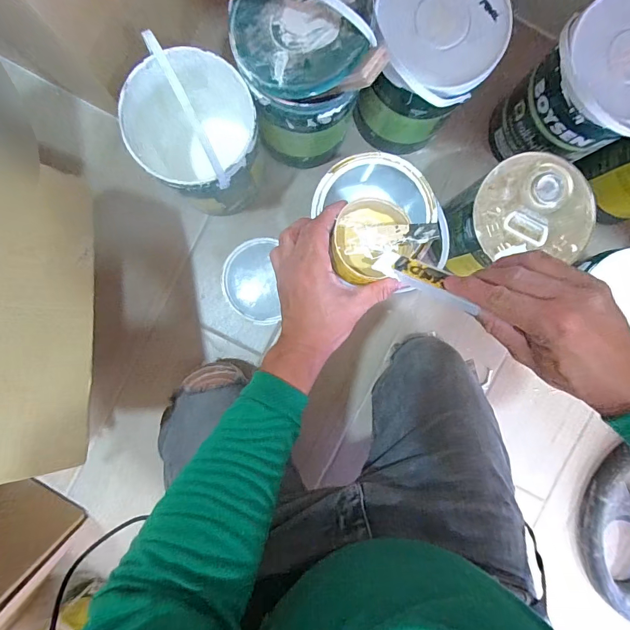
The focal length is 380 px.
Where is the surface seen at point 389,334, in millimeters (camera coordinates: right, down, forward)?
(138, 37, 700)

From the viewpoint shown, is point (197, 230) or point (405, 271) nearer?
point (405, 271)

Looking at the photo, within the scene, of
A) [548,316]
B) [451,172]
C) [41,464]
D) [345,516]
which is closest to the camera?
[548,316]

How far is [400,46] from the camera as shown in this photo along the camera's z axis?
466 mm

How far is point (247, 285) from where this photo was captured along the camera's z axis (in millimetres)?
687

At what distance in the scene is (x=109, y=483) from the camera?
69.6 centimetres

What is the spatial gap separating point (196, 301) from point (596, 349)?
1.964ft

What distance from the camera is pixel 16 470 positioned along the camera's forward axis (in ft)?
1.202

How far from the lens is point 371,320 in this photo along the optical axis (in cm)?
68.9

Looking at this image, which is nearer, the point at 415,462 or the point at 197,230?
the point at 415,462

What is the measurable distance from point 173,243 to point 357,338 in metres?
0.376

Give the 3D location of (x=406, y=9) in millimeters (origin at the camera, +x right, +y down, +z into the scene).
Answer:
(114, -382, 471)

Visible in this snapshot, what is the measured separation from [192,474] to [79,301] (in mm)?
233

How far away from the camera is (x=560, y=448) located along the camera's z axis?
27.81 inches

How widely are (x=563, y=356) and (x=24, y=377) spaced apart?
18.73 inches

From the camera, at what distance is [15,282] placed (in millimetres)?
386

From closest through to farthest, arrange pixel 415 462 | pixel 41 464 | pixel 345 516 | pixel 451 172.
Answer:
1. pixel 41 464
2. pixel 345 516
3. pixel 415 462
4. pixel 451 172

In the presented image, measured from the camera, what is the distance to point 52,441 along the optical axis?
1.241 feet

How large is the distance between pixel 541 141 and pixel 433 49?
0.821ft

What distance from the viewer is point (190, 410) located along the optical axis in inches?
21.30

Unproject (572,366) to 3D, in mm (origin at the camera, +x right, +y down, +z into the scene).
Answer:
(189, 38, 278)

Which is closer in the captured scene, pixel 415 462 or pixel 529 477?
pixel 415 462

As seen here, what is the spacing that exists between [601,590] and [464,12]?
994mm
